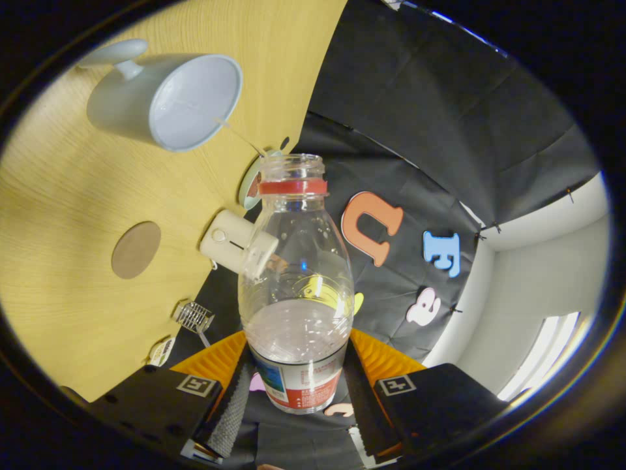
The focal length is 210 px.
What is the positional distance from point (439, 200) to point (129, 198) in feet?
4.532

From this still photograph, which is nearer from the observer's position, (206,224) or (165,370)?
(165,370)

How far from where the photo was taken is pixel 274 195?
0.091 m

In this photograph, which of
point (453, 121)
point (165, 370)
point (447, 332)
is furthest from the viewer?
point (447, 332)

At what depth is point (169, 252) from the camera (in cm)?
38.5

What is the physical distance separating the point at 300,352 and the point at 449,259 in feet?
4.603

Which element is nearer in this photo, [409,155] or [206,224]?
[206,224]

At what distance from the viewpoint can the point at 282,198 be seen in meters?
0.092

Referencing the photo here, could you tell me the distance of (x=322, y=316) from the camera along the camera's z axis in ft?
0.288

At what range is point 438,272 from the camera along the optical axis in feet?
3.640

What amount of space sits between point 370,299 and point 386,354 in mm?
911

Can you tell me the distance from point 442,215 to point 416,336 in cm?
84.6

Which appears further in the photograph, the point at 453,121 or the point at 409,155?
the point at 409,155

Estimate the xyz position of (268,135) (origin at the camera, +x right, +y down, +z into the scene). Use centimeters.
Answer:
(-11.7, -31.6, 52.2)

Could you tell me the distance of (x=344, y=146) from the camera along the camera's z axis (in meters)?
0.979

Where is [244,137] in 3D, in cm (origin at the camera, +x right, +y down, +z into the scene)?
(-14.8, -25.1, 41.3)

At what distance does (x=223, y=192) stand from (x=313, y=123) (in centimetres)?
73.5

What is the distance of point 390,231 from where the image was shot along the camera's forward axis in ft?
3.300

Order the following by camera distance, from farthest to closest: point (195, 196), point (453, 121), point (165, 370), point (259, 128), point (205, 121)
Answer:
point (453, 121)
point (259, 128)
point (195, 196)
point (205, 121)
point (165, 370)

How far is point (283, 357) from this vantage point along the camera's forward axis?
0.280 feet

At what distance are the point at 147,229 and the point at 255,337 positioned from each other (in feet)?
1.006

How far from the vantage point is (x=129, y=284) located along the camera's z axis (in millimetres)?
267

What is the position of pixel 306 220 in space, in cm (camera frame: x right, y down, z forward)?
(-0.3, -0.7, 9.3)
